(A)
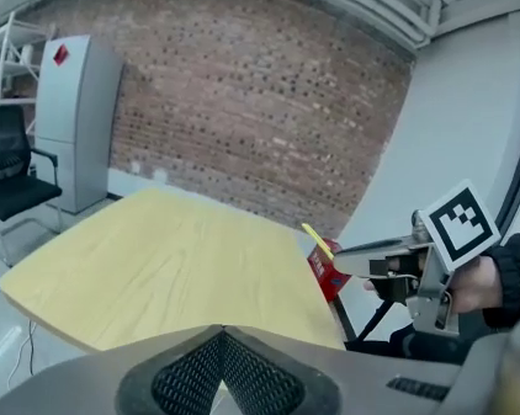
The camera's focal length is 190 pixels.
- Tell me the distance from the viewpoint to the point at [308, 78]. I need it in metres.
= 1.49
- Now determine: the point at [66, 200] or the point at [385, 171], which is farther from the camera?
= point at [385, 171]
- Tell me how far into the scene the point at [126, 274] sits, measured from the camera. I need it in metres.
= 0.24
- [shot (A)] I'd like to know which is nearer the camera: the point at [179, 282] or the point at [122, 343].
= point at [122, 343]
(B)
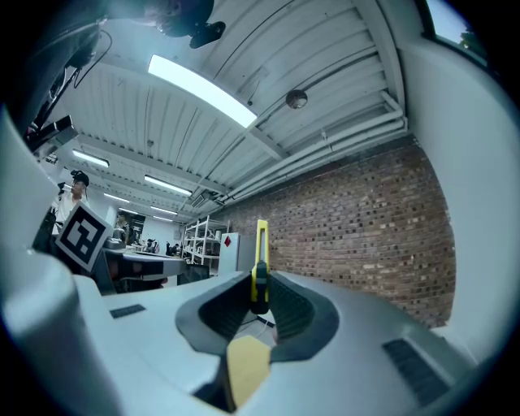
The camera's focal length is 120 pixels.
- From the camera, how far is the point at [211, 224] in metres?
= 2.83
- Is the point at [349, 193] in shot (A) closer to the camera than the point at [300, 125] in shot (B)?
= no
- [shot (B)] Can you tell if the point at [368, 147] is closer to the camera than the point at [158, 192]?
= yes
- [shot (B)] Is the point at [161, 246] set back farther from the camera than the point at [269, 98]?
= yes
